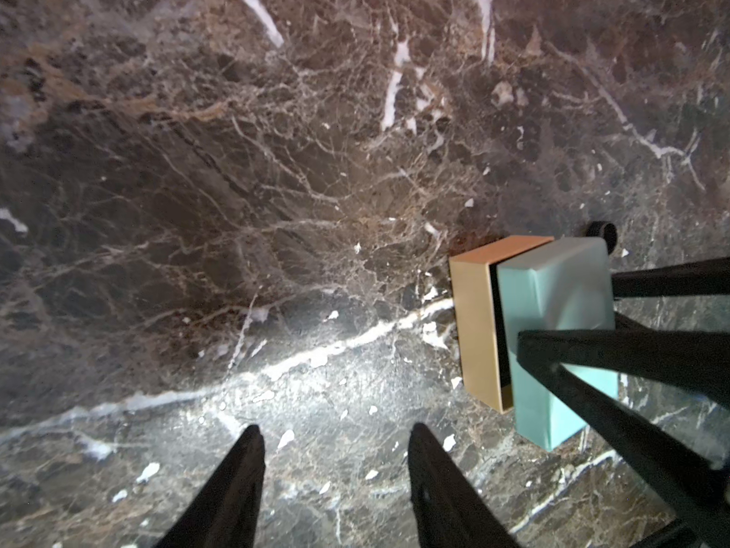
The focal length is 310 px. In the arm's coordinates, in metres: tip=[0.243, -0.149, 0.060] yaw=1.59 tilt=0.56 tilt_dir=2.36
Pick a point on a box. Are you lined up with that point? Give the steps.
Box: pixel (474, 265)
Going straight down, the gripper lands at: (290, 377)
Gap right in the image ~ 0.089 m
Gap up in the image ~ 0.045 m
Image right, in the arm's axes = (cos(yaw), sin(yaw)) = (cos(1.59), sin(1.59)) = (-0.019, 1.000)
Image up, in the arm's axes = (-sin(yaw), cos(yaw)) = (-1.000, -0.019)
Move = gap right * image right + gap up * image up = 0.089 * (-0.019, 1.000) + 0.045 * (-1.000, -0.019) = (-0.047, 0.088) m
Goal = tip + move = (0.243, -0.149) + (-0.047, 0.088) = (0.196, -0.061) m
Distance to move = sqrt((-0.047)**2 + 0.088**2) = 0.100 m
Lined up (within 0.02 m)? 0.100 >= 0.02, so no
